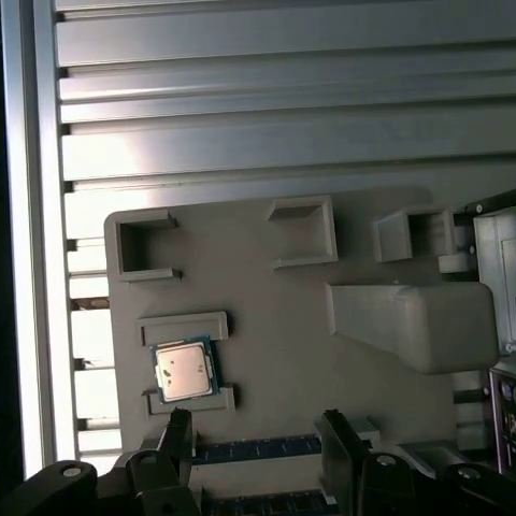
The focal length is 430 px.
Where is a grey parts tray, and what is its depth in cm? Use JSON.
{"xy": [254, 262], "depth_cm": 27.8}
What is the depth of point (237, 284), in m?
0.28
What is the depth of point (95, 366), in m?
0.28
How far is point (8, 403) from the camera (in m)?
1.09
